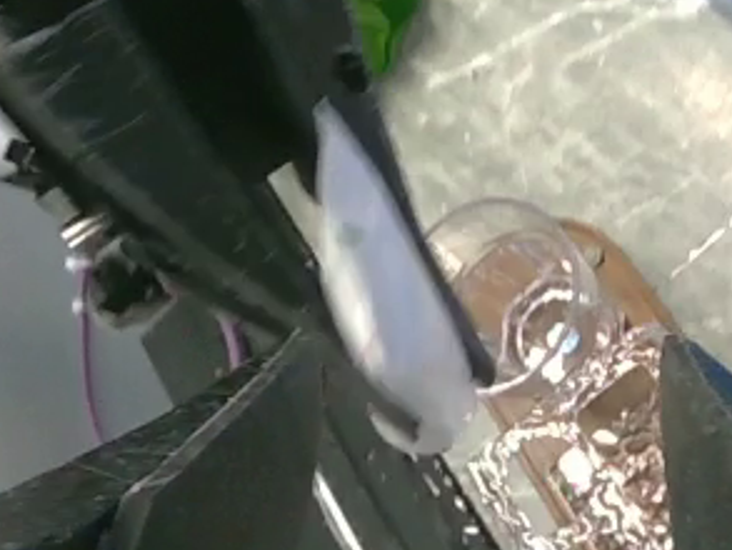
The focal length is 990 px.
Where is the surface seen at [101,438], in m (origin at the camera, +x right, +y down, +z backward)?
(-0.165, 0.103, -0.660)

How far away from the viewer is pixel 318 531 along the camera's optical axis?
553 millimetres

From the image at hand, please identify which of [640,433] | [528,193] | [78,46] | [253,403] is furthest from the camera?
[528,193]

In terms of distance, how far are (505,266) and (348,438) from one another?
0.16 metres

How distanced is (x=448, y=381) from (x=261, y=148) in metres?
0.07

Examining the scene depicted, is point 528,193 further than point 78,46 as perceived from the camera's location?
Yes

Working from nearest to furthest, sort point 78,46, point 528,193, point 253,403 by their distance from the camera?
point 253,403 → point 78,46 → point 528,193

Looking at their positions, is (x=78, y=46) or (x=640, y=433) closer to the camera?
(x=78, y=46)

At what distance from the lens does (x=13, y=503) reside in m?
0.09

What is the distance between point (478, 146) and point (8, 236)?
0.38m

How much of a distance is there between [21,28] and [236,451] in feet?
0.31

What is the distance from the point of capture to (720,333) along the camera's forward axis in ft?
1.52

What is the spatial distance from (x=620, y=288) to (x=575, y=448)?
116 millimetres

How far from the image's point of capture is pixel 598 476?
37.6 cm

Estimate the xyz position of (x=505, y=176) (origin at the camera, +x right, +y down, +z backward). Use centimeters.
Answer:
(8.0, -5.6, -55.3)

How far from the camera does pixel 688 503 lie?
11.9 centimetres

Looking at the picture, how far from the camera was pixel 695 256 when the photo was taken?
479mm

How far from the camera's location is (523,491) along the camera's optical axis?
391 millimetres

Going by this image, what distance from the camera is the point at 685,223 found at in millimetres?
487

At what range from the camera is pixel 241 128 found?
0.23 m

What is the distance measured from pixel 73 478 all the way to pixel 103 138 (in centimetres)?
9.7

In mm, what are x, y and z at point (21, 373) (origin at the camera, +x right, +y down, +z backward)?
(-231, 66, -716)
